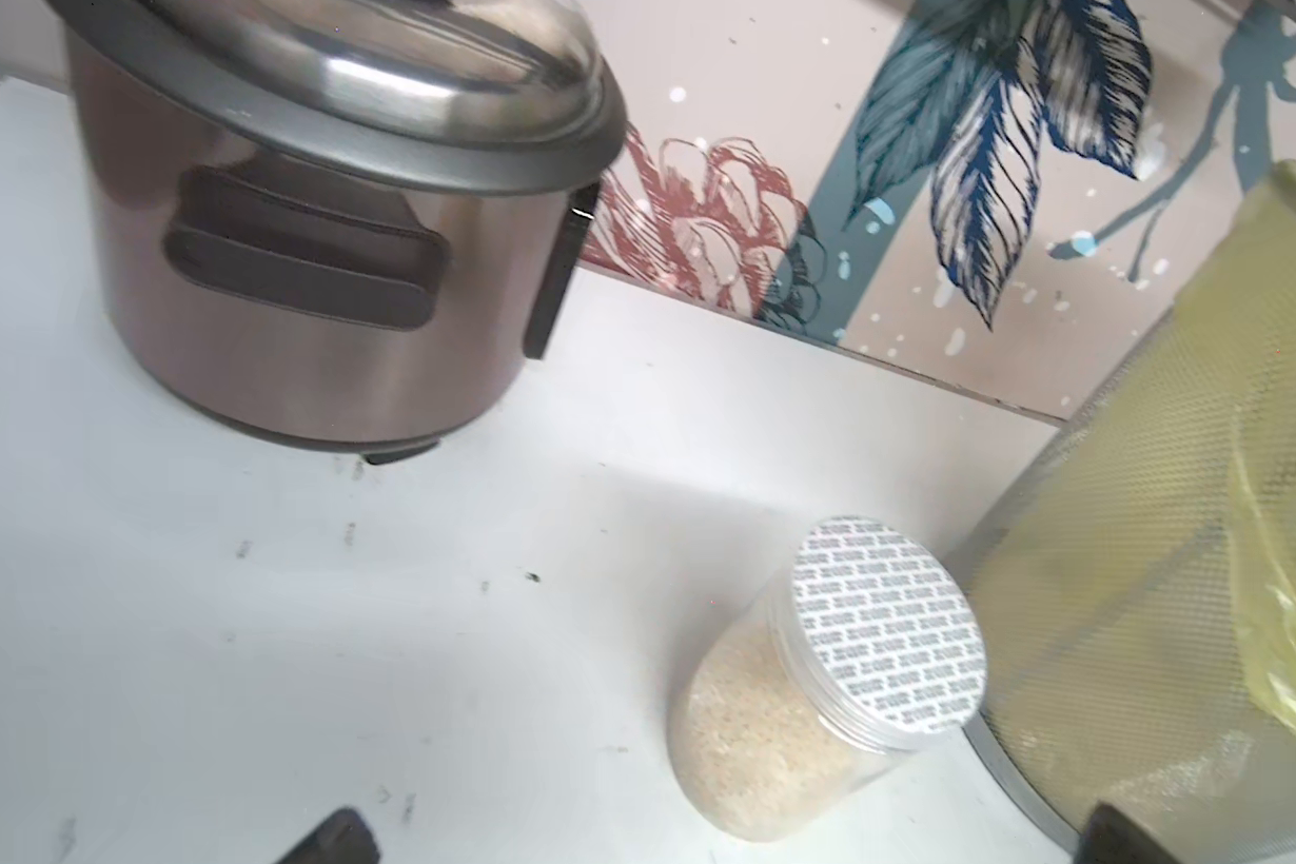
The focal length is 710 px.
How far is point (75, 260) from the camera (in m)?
0.351
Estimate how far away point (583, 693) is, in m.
0.323
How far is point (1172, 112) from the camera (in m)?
0.557
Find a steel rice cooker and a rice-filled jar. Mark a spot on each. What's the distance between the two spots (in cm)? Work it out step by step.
Steel rice cooker: pixel (348, 92), depth ~ 22.1 cm
Rice-filled jar: pixel (840, 680), depth ~ 23.4 cm
Offset in the image plane ~ 23.4 cm
Depth offset = 23.4 - 22.1 = 1.3 cm
Straight-line distance = sqrt(offset in the image plane**2 + depth offset**2) = sqrt(23.4**2 + 1.3**2) = 23.4 cm
